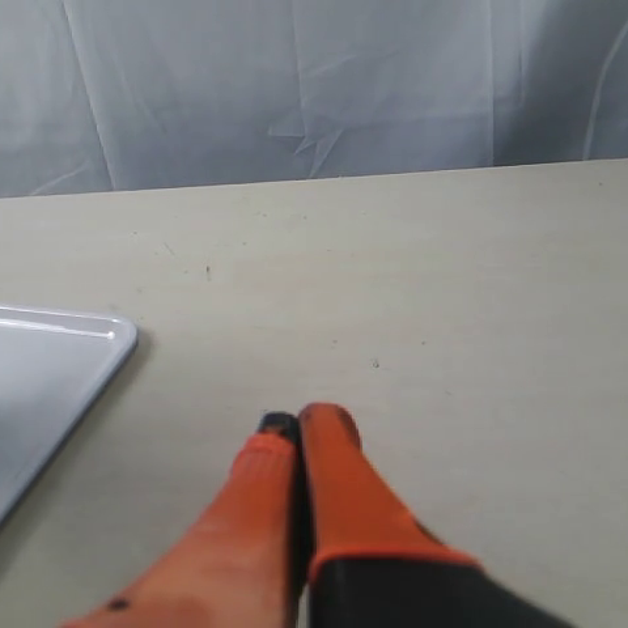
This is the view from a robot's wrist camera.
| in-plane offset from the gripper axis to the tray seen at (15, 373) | left 17.6 centimeters and down 12.1 centimeters |
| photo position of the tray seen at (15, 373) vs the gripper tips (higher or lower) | higher |
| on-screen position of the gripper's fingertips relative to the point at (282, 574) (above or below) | above |
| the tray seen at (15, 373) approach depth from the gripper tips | 26.9 centimeters |
